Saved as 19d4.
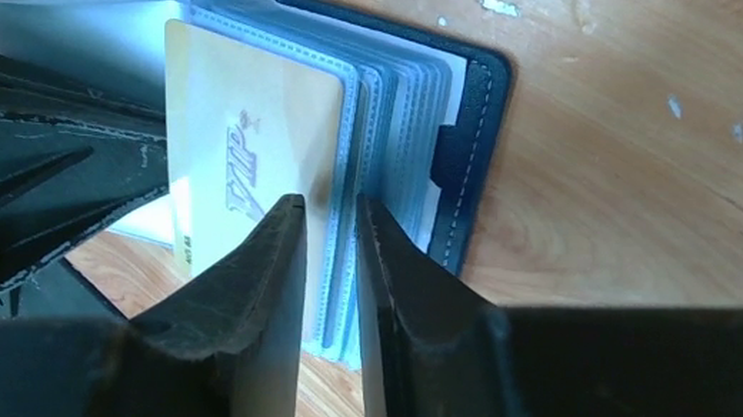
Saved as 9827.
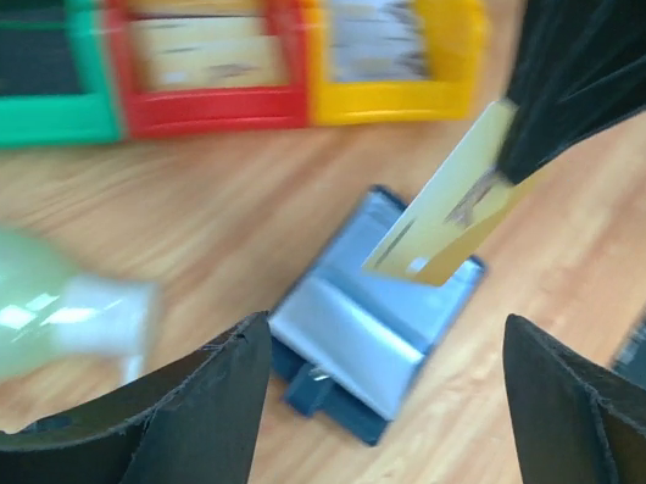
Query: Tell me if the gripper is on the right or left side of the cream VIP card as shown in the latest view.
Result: Left.
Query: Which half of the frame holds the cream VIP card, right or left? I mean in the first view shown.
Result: Left.
